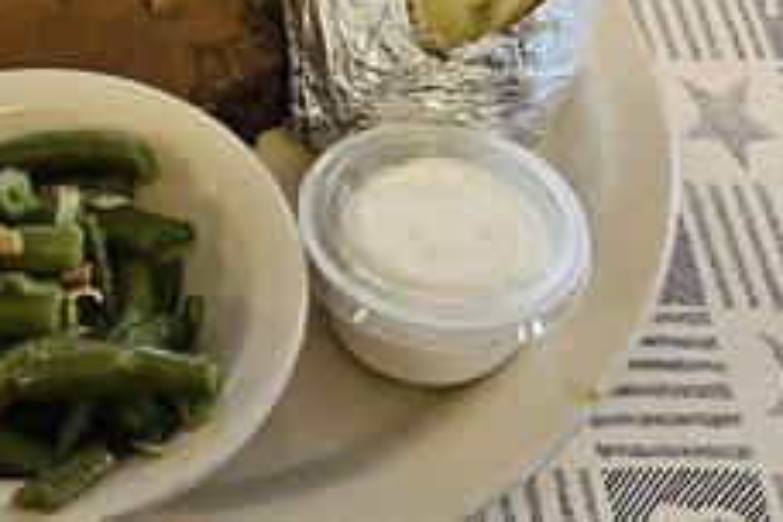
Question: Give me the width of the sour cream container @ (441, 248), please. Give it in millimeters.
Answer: 67 millimeters

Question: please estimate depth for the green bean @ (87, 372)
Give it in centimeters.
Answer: 51 centimeters

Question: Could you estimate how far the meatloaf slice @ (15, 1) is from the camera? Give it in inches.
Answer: 23 inches

